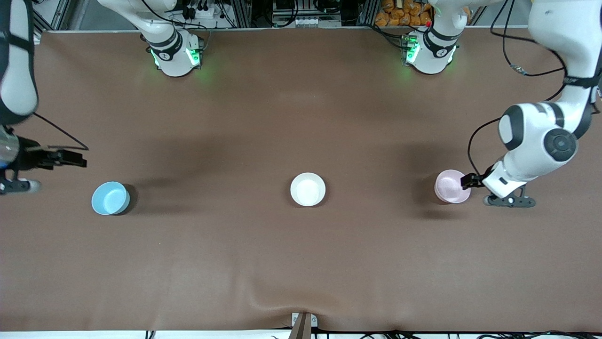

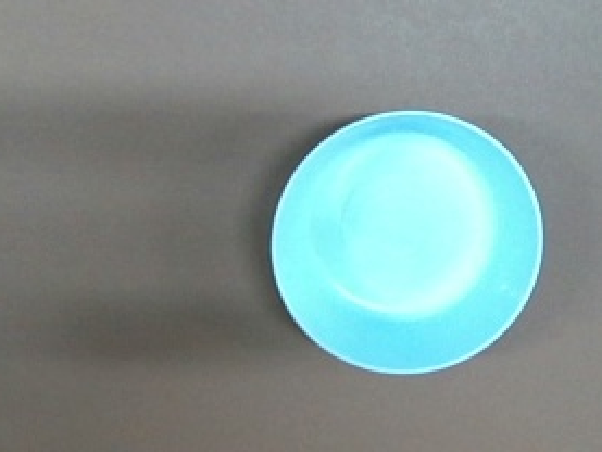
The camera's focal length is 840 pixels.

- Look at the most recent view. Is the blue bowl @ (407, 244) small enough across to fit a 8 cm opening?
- no
